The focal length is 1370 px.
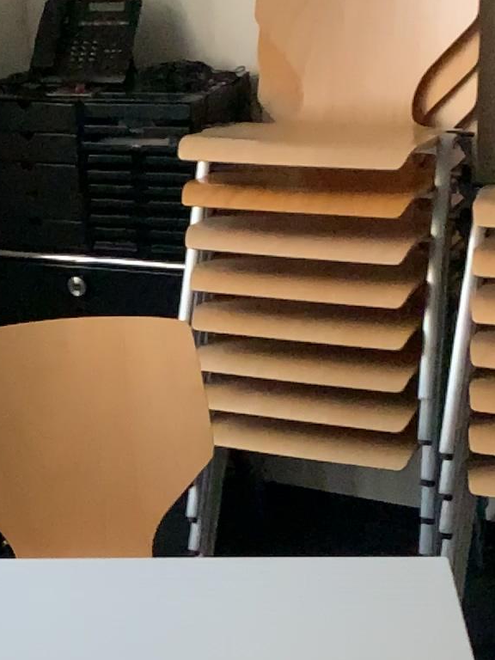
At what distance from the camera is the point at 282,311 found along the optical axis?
2555 millimetres

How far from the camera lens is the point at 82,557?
2.16 meters

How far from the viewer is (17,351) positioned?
84.1 inches

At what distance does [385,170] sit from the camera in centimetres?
238

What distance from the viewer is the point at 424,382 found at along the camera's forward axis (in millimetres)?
2470

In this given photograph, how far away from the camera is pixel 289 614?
1466 mm

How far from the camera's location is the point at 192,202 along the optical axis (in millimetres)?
2416
